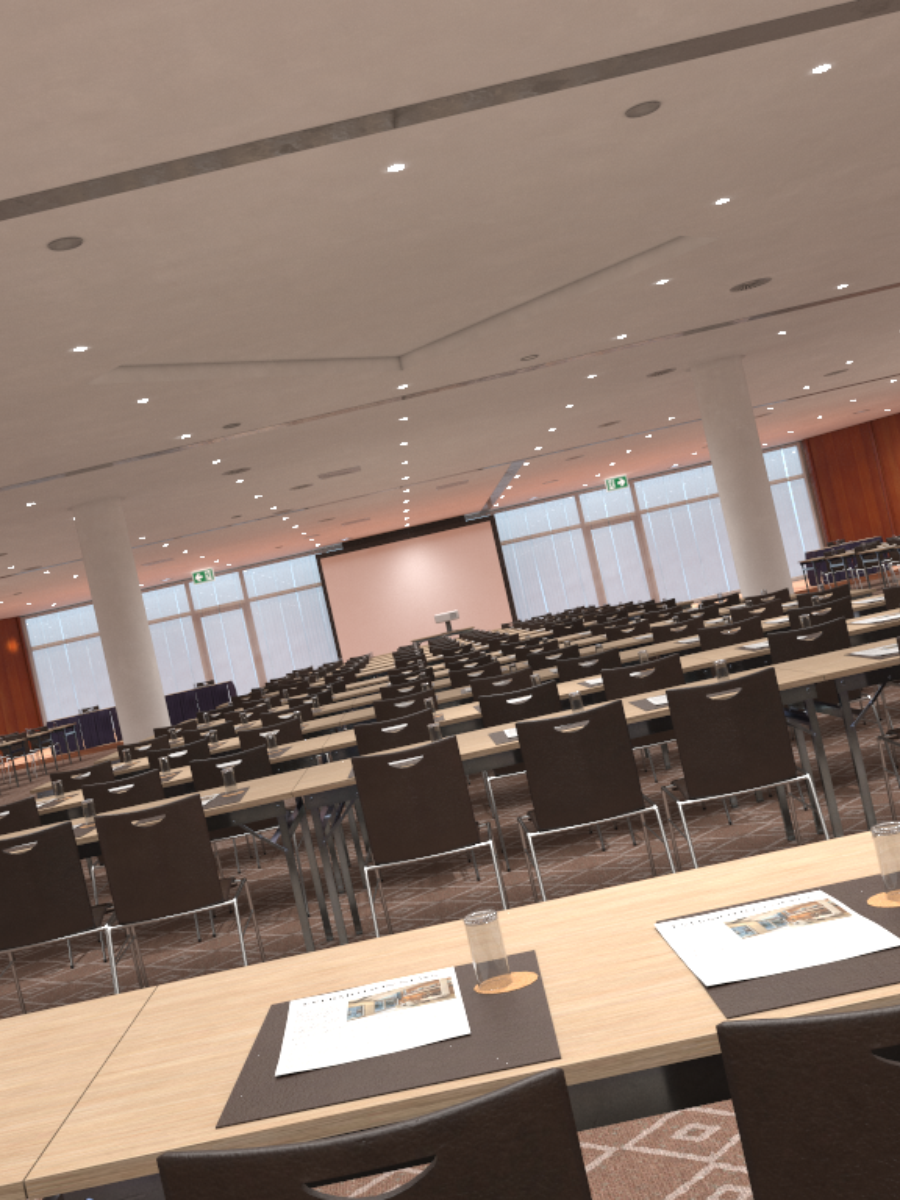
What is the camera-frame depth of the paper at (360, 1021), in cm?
215.6
